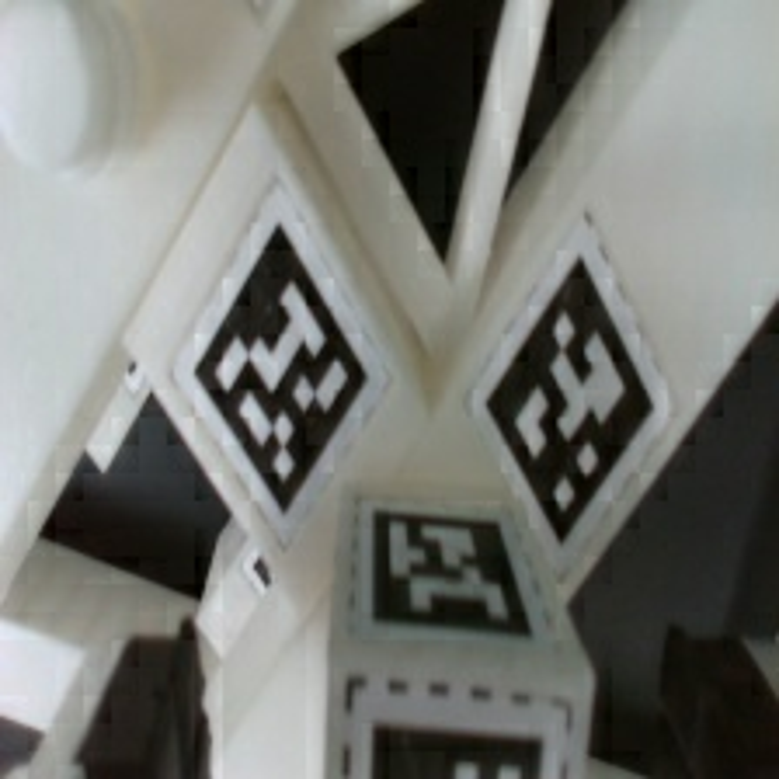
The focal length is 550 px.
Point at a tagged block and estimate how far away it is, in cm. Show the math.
Position in the image: (453, 655)
Endpoints: (332, 639), (575, 639)
Span in pixels = 575 - 332 = 243 px
Physical span: about 3.0 cm
Distance from the camera = focal length * physical span / span in pixels = 550 * 3.0 / 243 = 6.8 cm
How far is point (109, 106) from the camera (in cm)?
7.7
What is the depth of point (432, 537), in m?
0.08
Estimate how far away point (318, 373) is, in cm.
8.8
